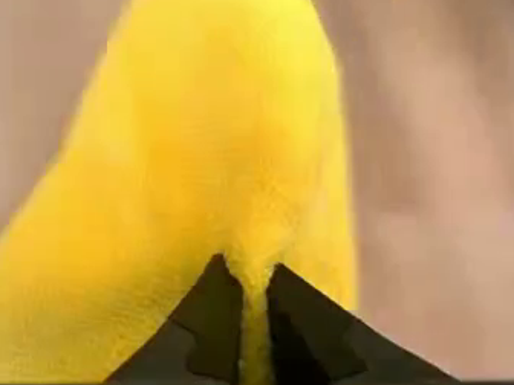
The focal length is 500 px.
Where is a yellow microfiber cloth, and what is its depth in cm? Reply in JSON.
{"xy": [196, 173], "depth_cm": 12.7}
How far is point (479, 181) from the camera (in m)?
0.187
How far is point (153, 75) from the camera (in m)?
0.140
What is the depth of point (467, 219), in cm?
18.1
